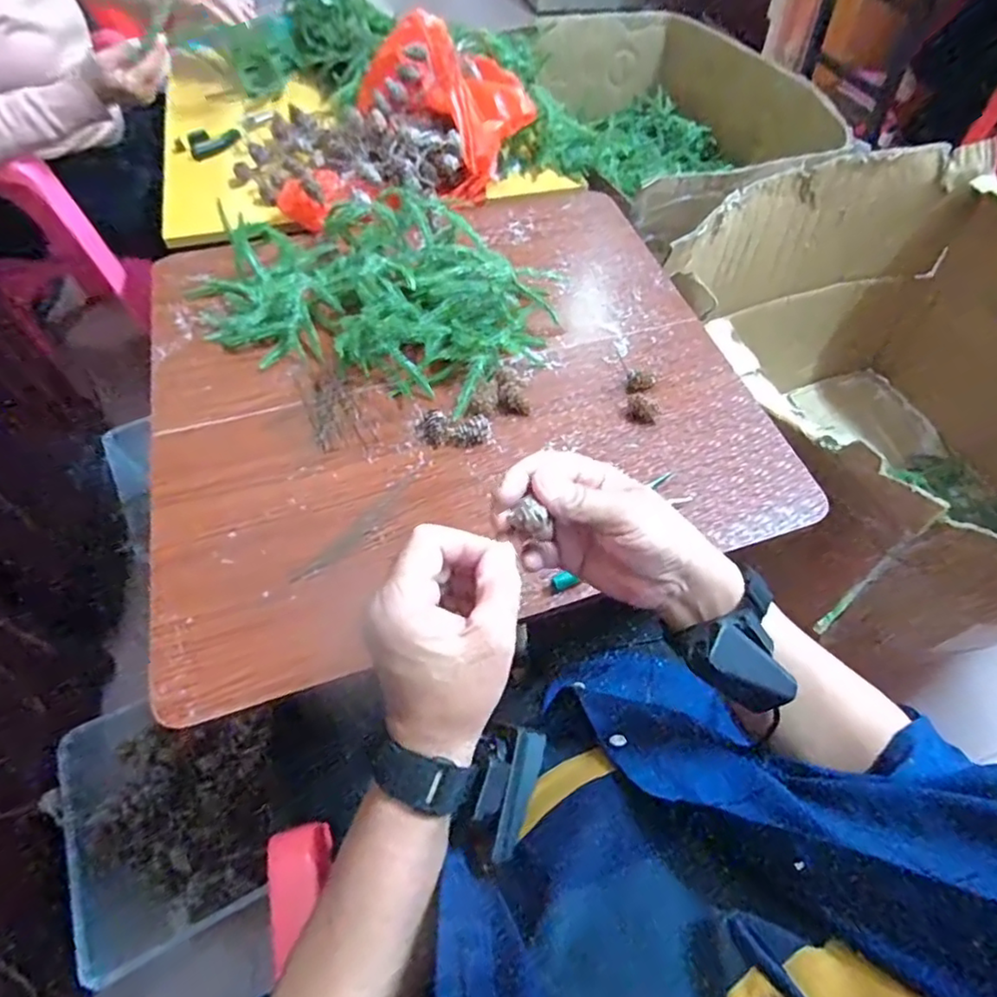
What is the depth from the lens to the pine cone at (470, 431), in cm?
57.3
